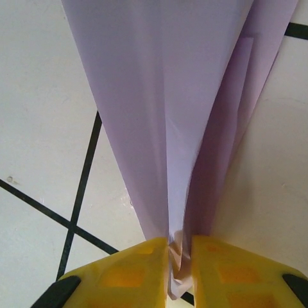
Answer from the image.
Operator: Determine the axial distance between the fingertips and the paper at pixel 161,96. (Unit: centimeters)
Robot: Roughly 2.7 cm ahead of the tips.
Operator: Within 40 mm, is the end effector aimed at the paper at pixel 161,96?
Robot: no
